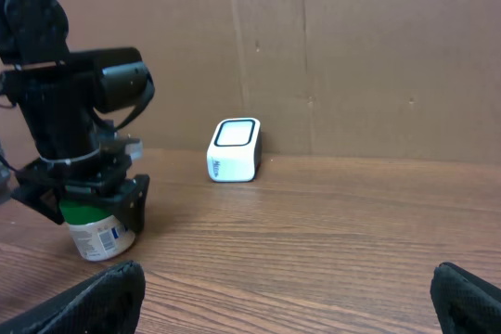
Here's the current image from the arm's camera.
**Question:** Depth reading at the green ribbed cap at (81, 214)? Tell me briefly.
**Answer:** About 0.361 meters from the camera.

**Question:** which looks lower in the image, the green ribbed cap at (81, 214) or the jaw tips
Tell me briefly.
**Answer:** The jaw tips are lower in the image.

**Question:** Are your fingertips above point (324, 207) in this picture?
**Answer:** No.

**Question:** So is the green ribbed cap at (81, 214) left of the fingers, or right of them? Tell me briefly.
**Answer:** Easy: left.

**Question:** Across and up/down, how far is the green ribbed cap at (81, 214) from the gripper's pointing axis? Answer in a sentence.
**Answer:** Move 0.254 meters to the left and 0.133 meters down.

